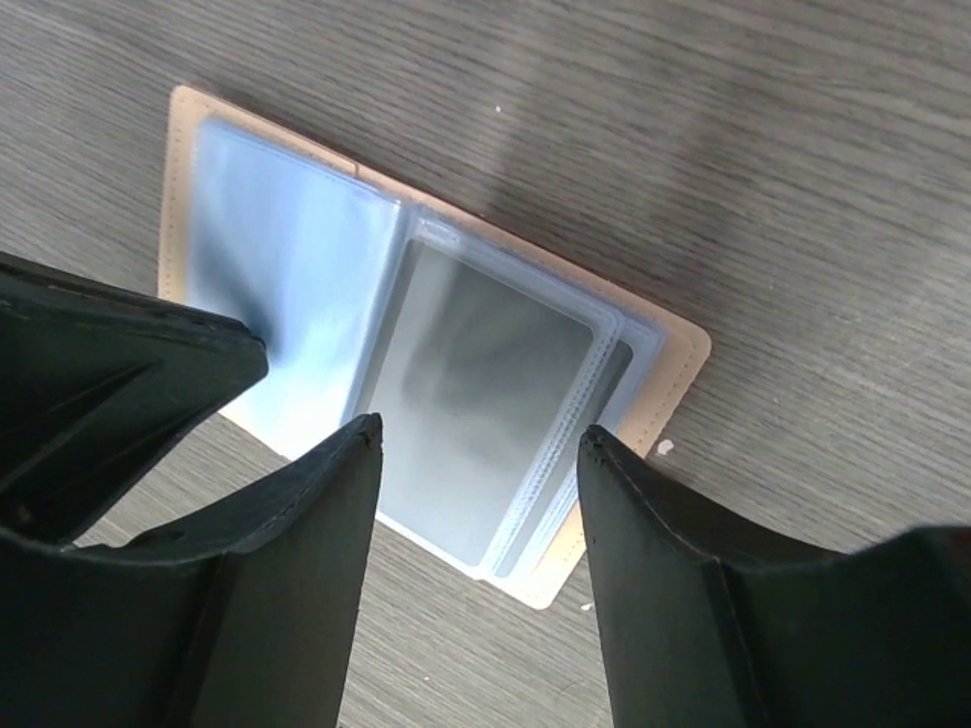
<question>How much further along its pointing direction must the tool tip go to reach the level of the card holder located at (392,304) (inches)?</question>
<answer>Something like 1.4 inches.</answer>
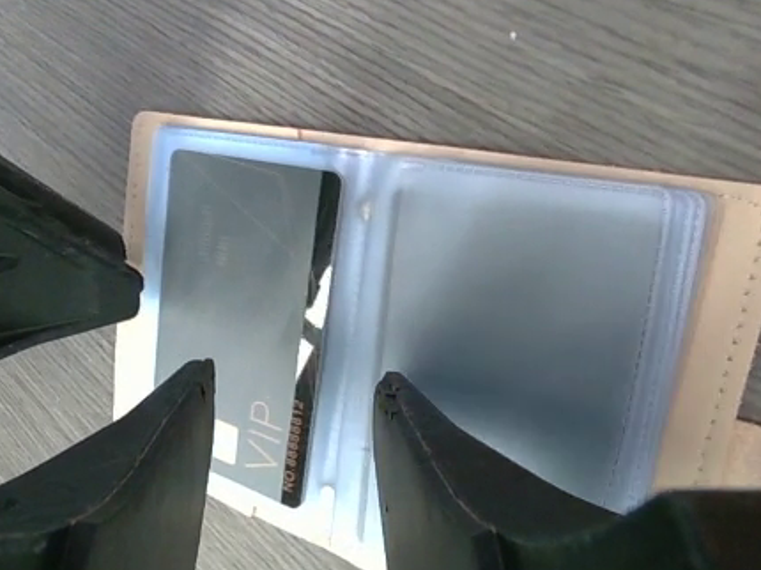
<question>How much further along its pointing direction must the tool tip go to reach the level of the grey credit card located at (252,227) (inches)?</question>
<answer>Something like 1.9 inches.</answer>
